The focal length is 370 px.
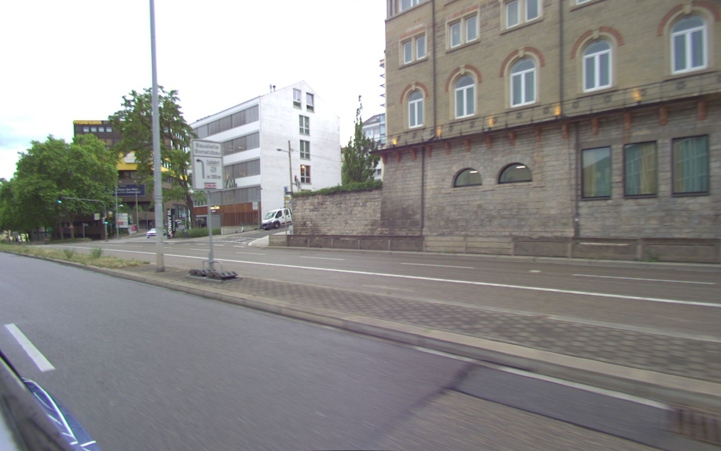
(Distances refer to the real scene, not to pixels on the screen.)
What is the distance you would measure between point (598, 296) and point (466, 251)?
9883mm

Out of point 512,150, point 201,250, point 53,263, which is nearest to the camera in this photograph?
point 53,263

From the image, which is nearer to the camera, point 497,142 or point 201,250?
point 497,142

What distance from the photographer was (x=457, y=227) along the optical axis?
20966mm

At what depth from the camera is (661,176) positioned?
1538 centimetres

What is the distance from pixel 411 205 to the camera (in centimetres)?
2321

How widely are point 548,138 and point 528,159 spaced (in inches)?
49.8

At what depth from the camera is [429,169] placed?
22345mm

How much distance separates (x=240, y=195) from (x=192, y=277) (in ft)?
138

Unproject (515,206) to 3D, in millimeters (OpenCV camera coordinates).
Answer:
(8130, -881, 19042)

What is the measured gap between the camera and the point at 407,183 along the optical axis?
23.5 metres

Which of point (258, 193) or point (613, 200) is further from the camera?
point (258, 193)

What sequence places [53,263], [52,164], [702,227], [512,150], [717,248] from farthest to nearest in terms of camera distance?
[52,164]
[512,150]
[53,263]
[702,227]
[717,248]

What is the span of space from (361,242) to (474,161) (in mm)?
7558

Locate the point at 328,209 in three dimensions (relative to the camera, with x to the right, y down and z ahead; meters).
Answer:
(-2.01, -1.08, 28.40)

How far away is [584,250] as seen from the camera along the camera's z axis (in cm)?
1394

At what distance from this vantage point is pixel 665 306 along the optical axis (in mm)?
6114

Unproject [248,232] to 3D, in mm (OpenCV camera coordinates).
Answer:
(-11326, 831, 39751)

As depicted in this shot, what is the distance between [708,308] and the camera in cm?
589

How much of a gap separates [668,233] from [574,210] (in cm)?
350

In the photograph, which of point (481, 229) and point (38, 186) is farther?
point (38, 186)

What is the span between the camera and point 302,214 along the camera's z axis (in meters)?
30.4

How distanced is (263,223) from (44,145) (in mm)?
48083
